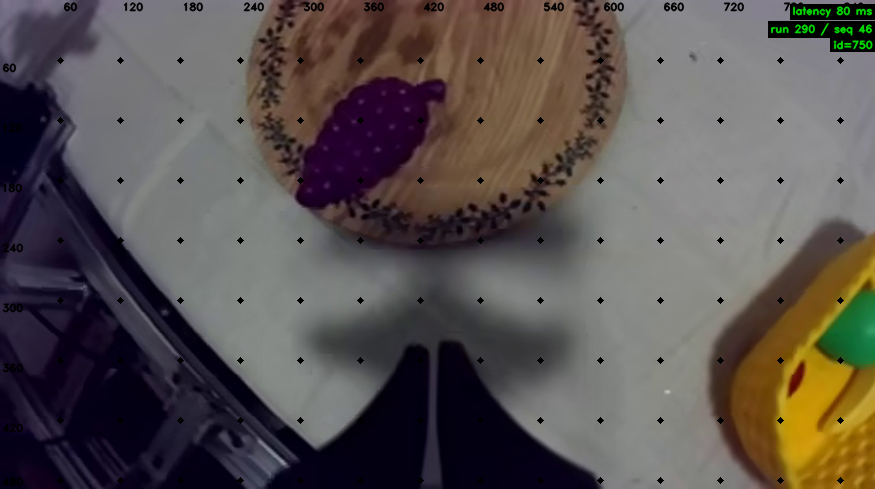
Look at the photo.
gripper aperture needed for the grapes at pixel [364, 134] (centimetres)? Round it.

Around 6 centimeters

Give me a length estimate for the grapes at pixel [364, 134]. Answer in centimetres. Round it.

Around 10 centimeters

